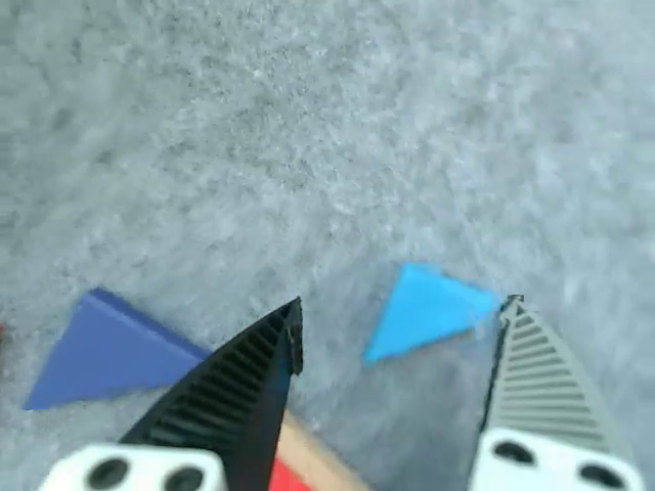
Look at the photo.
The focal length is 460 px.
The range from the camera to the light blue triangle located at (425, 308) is 14.4 cm.
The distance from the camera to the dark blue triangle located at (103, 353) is 14.5 cm.
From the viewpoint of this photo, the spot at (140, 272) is 15.0 cm away.
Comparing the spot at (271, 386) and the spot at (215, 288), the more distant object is the spot at (215, 288).
